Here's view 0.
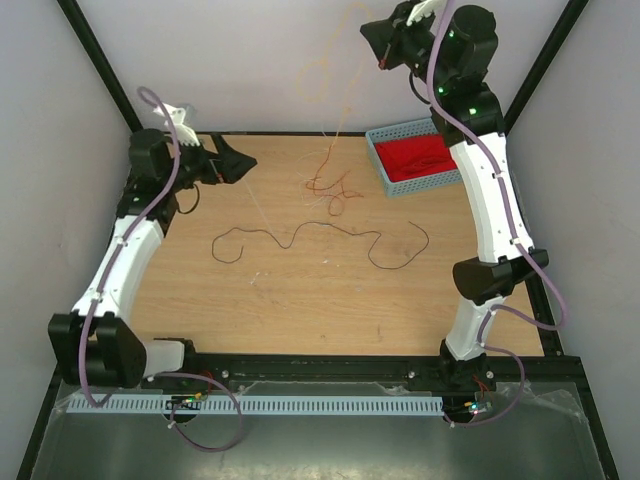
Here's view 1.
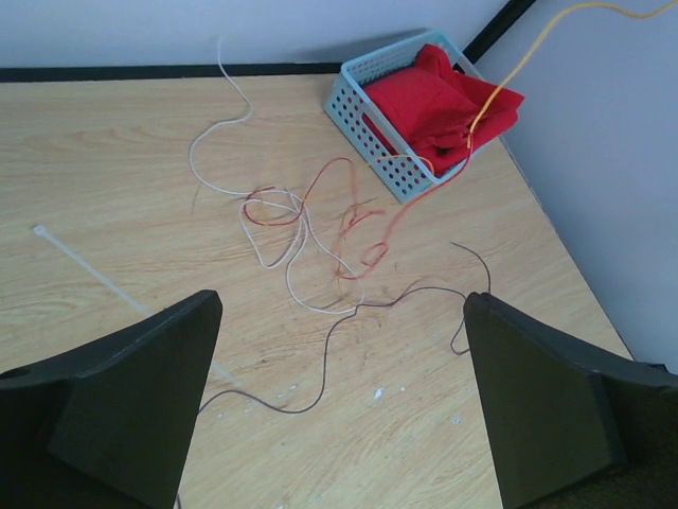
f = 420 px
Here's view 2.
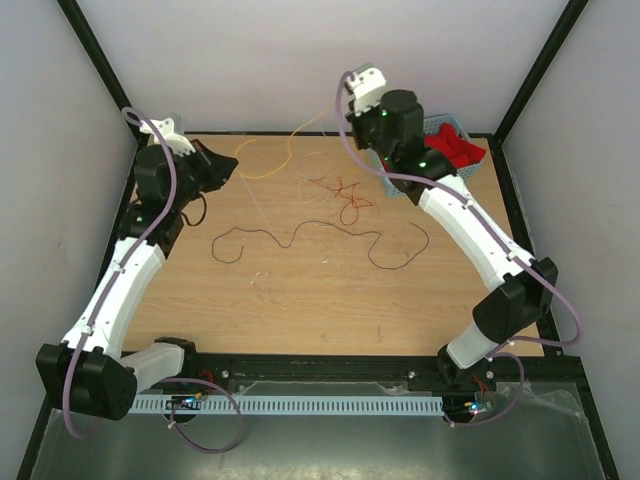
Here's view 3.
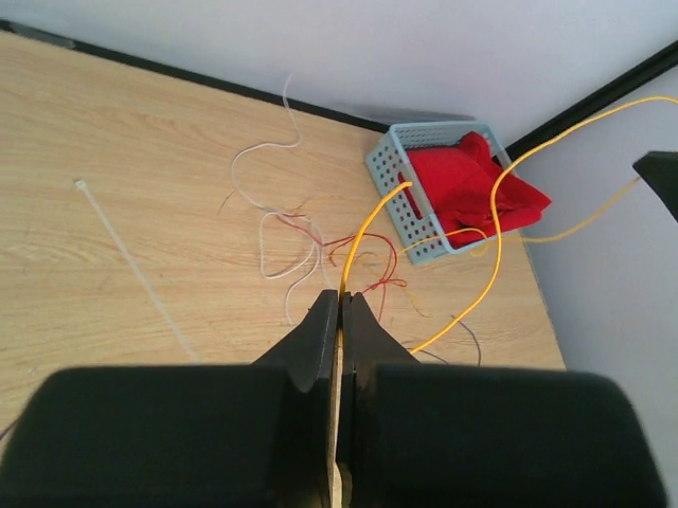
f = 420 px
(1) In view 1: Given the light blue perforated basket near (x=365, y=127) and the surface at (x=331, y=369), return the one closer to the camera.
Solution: the surface at (x=331, y=369)
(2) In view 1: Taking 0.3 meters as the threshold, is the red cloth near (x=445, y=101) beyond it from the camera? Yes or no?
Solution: yes
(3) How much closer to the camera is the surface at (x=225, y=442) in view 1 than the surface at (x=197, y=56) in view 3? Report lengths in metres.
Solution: 0.157 meters
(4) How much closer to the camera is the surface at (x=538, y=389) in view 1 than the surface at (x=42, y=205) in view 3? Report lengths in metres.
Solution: 0.291 meters
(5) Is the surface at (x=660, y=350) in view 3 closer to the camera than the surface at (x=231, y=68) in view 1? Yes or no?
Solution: no
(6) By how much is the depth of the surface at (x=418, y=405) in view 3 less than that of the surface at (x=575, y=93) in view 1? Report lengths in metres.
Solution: 0.735 meters
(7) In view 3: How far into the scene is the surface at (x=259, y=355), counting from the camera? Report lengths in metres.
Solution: 0.451 meters
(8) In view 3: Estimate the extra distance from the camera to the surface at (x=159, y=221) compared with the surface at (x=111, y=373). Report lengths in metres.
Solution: 0.407 meters
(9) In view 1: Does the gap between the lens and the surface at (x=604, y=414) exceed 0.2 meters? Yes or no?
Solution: no
